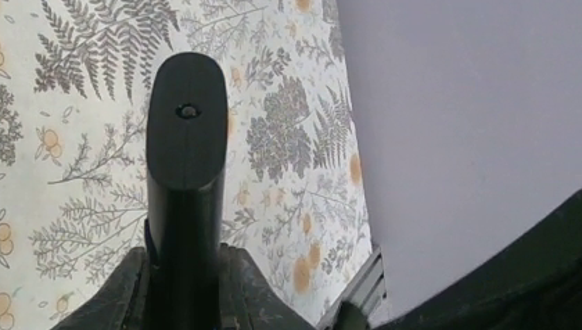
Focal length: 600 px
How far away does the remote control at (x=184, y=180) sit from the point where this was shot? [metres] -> Looks like 0.096 metres.
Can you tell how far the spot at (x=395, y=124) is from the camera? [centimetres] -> I'd estimate 80.6 centimetres.
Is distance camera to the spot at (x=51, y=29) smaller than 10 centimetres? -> No.
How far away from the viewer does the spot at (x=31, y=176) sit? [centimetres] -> About 30.4 centimetres.
